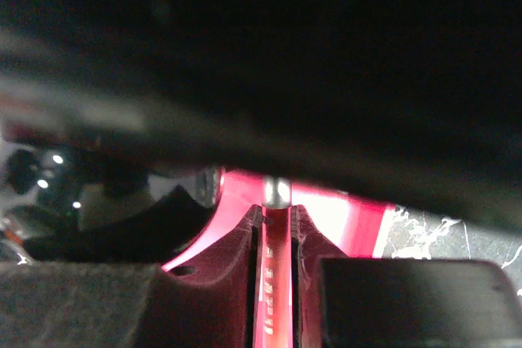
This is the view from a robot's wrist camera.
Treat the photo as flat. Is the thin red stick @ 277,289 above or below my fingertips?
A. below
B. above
A
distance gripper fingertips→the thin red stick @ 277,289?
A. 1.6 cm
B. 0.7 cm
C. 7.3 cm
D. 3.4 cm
D
